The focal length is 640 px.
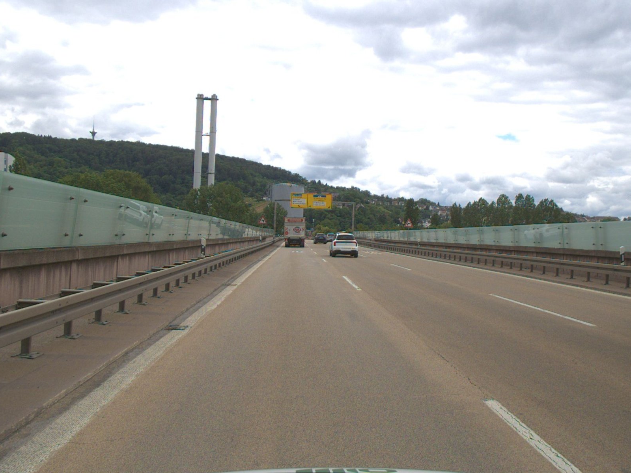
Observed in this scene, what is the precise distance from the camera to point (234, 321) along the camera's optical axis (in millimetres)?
11327

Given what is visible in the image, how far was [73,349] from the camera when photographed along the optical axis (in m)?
7.84

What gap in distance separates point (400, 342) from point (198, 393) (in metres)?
3.87

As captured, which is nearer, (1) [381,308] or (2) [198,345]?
(2) [198,345]

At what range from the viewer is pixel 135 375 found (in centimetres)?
692

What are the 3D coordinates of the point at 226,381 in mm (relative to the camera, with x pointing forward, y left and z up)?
(6774, 947, -1472)

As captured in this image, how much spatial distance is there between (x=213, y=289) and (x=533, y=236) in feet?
61.0

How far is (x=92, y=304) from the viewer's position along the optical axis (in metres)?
8.34

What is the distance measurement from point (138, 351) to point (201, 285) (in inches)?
390

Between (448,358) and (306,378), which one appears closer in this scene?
(306,378)

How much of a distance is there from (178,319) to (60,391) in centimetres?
546

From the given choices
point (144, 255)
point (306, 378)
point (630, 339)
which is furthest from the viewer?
point (144, 255)

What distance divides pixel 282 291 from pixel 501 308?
6.10m

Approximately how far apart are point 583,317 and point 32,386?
10.3 meters

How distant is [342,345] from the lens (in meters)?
9.05

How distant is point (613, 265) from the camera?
1994 centimetres

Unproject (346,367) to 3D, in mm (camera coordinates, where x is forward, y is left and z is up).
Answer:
(7418, -364, -1459)

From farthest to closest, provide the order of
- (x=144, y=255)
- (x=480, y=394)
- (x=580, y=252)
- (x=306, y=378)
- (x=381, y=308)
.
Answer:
(x=580, y=252), (x=144, y=255), (x=381, y=308), (x=306, y=378), (x=480, y=394)

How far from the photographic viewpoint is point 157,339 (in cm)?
928

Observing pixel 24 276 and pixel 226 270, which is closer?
pixel 24 276

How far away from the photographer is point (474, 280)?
77.2 feet

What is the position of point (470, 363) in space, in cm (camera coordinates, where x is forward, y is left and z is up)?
(778, -189, -148)

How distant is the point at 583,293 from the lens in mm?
18457
